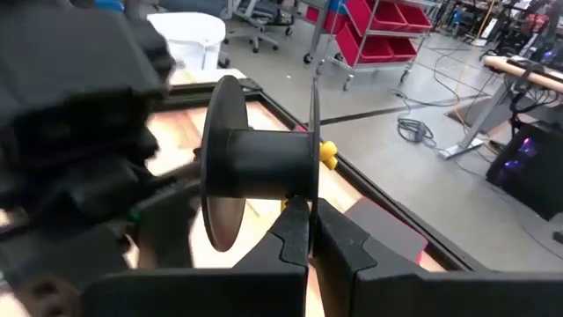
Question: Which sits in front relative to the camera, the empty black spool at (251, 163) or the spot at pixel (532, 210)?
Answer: The empty black spool at (251, 163).

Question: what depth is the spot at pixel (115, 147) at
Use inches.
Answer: 4.9 inches.

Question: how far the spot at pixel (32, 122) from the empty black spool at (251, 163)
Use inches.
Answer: 3.0 inches.

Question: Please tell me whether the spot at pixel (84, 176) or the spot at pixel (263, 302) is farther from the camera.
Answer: The spot at pixel (84, 176).

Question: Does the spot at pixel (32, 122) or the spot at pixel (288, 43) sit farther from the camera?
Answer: The spot at pixel (288, 43).

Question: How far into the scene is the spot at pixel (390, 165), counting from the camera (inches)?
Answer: 78.8 inches.

